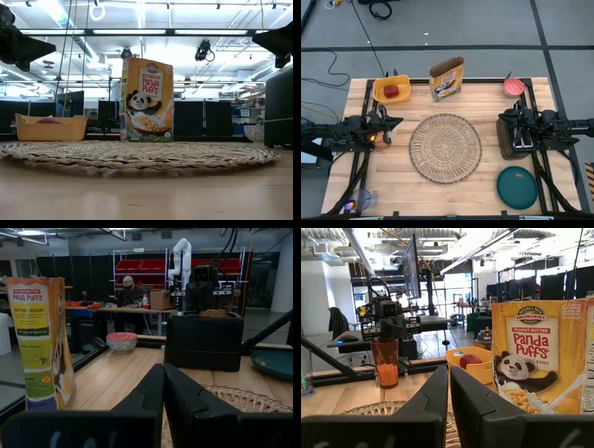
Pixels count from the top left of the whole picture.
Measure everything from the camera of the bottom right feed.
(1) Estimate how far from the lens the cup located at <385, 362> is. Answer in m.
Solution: 0.632 m
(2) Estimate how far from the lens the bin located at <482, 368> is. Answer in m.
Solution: 0.609 m
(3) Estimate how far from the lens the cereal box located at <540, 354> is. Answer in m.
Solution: 0.350 m
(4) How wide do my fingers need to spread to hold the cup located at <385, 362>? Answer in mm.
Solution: 70 mm
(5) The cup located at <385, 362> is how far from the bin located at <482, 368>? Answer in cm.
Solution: 30.9 cm
